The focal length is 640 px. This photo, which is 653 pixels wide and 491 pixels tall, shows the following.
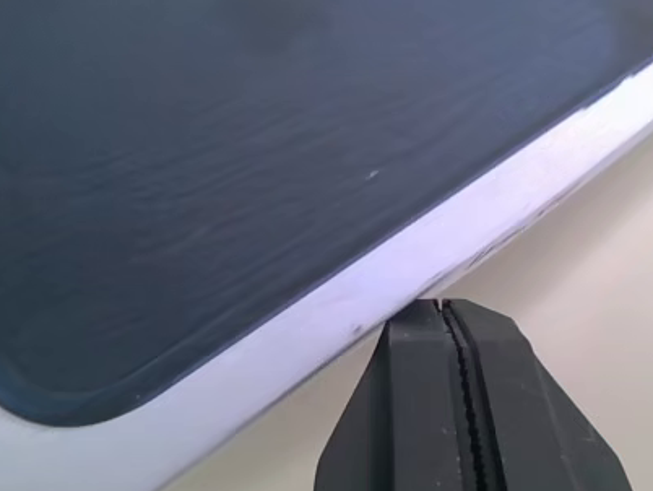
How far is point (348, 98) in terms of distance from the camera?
4.09 inches

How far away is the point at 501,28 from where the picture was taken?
0.377 ft

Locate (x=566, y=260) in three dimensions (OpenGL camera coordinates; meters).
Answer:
(0.057, -0.004, -0.147)

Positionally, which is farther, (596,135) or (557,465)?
(596,135)

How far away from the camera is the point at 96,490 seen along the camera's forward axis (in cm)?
7.9

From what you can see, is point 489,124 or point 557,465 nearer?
point 557,465

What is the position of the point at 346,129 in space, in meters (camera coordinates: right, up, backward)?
(0.003, 0.018, -0.102)

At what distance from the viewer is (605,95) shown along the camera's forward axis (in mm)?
113

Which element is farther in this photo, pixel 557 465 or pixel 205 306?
pixel 205 306

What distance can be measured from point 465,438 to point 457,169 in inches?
1.93

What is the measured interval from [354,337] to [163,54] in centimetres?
5.2

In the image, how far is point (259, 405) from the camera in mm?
84

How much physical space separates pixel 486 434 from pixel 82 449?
50mm

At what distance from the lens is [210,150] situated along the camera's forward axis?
97 mm

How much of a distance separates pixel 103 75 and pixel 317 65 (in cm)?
3.2

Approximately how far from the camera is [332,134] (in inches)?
3.99

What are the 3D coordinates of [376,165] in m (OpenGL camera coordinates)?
(0.008, 0.012, -0.101)

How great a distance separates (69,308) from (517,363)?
0.192 feet

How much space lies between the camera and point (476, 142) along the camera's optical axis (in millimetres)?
105

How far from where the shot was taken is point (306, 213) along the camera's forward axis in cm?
9.6
